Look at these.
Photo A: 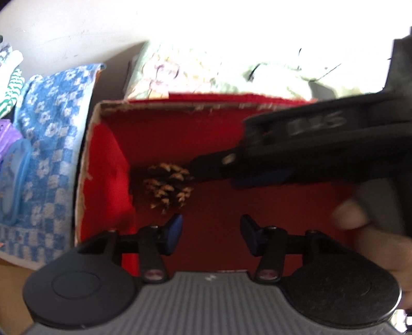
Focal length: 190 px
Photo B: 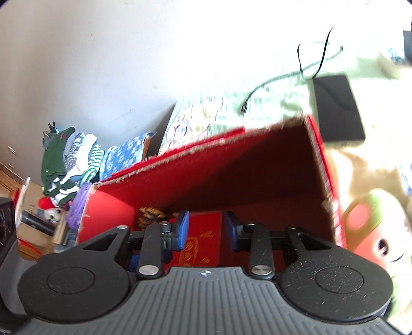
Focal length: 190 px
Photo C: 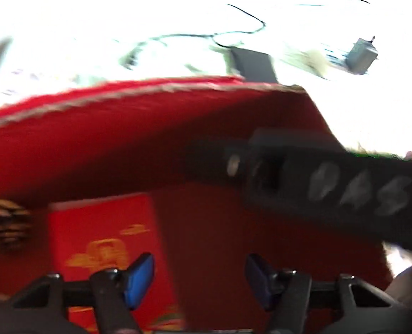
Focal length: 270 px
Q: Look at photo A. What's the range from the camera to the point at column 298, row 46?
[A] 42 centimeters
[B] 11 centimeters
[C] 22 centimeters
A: A
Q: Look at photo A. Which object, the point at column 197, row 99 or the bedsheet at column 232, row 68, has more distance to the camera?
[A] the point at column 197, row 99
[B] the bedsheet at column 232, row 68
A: B
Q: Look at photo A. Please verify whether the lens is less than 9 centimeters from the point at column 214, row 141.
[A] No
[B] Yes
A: A
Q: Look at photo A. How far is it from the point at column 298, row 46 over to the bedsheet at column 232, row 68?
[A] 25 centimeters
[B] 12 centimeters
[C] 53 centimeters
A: A
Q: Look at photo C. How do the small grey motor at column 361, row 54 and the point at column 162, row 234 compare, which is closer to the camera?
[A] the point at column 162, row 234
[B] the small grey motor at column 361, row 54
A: A
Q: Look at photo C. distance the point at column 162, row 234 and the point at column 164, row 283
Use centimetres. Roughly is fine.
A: 4 centimeters
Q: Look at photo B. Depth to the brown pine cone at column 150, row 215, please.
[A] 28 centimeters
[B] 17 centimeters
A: A
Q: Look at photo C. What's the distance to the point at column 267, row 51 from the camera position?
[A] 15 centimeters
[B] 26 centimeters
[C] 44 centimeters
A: C
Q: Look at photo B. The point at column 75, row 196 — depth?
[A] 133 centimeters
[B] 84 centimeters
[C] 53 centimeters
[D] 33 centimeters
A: C
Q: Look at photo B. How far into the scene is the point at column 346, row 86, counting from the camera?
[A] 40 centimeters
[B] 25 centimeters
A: B
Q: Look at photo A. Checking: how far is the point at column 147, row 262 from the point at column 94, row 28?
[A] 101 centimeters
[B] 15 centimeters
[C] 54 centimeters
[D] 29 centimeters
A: C
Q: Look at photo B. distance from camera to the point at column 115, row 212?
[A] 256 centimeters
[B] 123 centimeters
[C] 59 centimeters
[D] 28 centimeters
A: D
